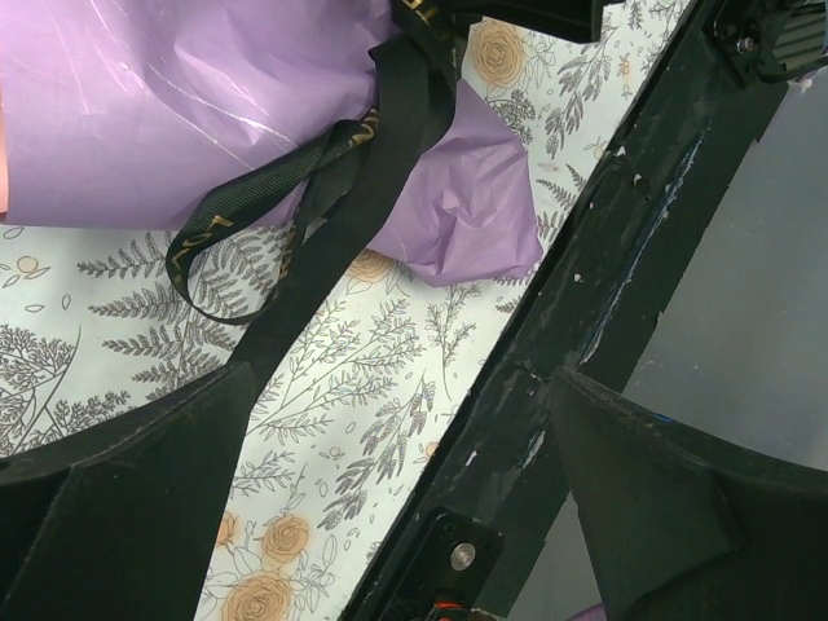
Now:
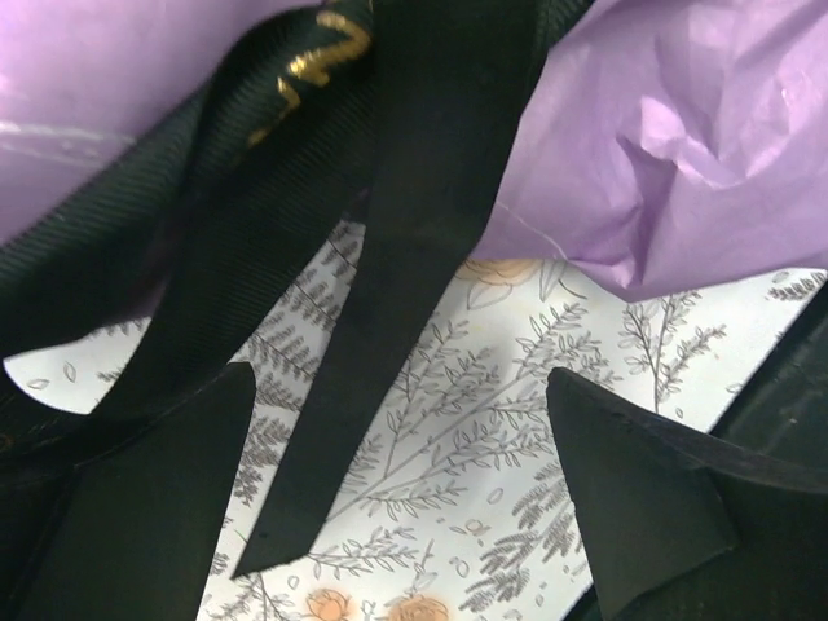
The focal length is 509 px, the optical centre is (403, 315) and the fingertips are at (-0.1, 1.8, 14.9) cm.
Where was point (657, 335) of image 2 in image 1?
[444, 324]
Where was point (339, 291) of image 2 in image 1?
[275, 271]
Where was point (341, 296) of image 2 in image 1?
[275, 273]
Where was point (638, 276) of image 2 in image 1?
[439, 270]
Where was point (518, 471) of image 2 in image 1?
[365, 409]
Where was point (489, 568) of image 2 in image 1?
[341, 489]
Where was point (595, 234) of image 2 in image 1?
[421, 248]
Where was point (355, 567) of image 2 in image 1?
[246, 487]
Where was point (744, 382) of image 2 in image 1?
[486, 358]
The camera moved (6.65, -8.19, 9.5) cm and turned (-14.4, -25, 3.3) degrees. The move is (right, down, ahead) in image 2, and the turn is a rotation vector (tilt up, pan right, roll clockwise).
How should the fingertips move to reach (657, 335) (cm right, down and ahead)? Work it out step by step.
In image 1: (444, 324)
Lens distortion: small
Corrected for the turn = (444, 324) rotated by (14.4, 25, -3.3) degrees = (695, 173)
Shift in y = 173 - 335 = -162 px
Pixels from centre = 173 - 315 = -142 px
Depth = (focal length * move down - pixels from centre * move ahead) / shift = (509 * (-8.19) - (-142) * 9.5) / (-162) = (-4168.71 - (-1349)) / (-162) = -2819.71 / (-162) = 17.4 cm
Right of the camera = (x - centre x) * depth / focal length = (657 - 403) * 17.4 / 509 = 8.7 cm
Down from the camera = (y - centre y) * depth / focal length = (335 - 315) * 17.4 / 509 = 0.7 cm
From the fingertips = (right, down, depth) - fingertips = (8.7, 0.7, 17.4) - (-0.1, 1.8, 14.9) = (8.8, -1.1, 2.5) cm
If I closed now, would that point be between the fingertips? no
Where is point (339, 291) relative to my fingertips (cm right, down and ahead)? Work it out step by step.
In image 1: (275, 271)
Lens distortion: small
Corrected for the turn = (275, 271) rotated by (14.4, 25, -3.3) degrees = (495, 137)
Shift in x = 495 - 339 = 156 px
Pixels from centre = 495 - 403 = 92 px
Depth = (focal length * move right - pixels from centre * move ahead) / shift = (509 * 6.65 - 92 * 9.5) / 156 = (3384.85 - 874) / 156 = 2510.85 / 156 = 16.1 cm
Right of the camera = (x - centre x) * depth / focal length = (339 - 403) * 16.1 / 509 = -2.0 cm
Down from the camera = (y - centre y) * depth / focal length = (291 - 315) * 16.1 / 509 = -0.8 cm
From the fingertips = (right, down, depth) - fingertips = (-2.0, -0.8, 16.1) - (-0.1, 1.8, 14.9) = (-1.9, -2.6, 1.2) cm
If I closed now, would that point be between the fingertips? no
